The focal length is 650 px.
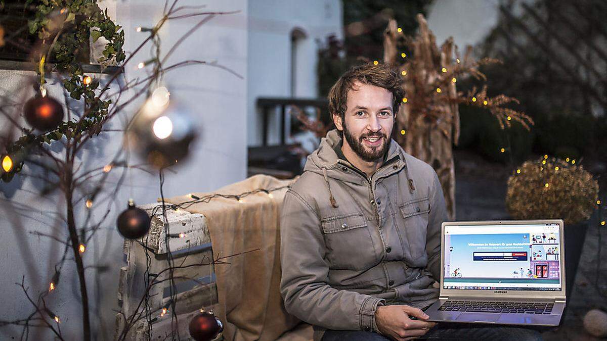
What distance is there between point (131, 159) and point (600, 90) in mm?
9526

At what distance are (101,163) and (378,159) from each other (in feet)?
3.86

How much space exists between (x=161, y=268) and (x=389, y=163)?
101cm

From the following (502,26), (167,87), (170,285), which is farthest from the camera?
(502,26)

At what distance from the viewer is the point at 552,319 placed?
7.30 feet

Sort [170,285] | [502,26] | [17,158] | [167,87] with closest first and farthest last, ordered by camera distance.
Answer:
[17,158]
[170,285]
[167,87]
[502,26]

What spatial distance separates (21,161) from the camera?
2.21 meters

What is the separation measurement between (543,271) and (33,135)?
6.17ft

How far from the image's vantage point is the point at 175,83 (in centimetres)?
338

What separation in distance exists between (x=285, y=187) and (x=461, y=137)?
27.0ft

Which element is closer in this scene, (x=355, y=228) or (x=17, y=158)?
(x=17, y=158)

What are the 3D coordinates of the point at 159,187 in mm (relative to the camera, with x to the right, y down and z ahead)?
(-725, 87, 3297)

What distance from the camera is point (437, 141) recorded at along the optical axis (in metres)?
4.29

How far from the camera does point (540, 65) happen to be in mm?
11680

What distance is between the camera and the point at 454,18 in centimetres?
1240

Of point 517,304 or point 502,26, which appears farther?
point 502,26

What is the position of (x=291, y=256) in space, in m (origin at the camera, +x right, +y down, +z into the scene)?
(-0.05, 0.33, 2.48)

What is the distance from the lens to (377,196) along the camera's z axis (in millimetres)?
2629

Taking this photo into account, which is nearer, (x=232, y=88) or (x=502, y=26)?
(x=232, y=88)

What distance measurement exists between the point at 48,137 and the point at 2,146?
0.49 feet

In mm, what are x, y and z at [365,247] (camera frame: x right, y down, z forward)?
(245, 302, 2568)

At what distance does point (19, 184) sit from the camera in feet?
7.99

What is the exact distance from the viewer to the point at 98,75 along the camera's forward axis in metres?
2.65
